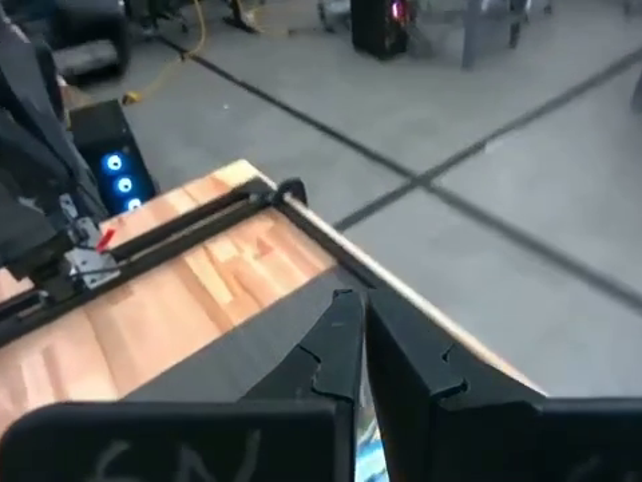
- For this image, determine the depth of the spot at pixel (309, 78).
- ~3.42 metres
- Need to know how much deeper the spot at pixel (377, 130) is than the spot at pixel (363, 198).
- ~0.51 metres
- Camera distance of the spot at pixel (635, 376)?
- ~1.34 metres
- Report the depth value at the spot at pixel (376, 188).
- ~2.26 metres
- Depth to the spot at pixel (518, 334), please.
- ~1.50 metres
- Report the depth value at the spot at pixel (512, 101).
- ~2.81 metres
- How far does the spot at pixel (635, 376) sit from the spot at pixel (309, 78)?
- ~2.90 metres
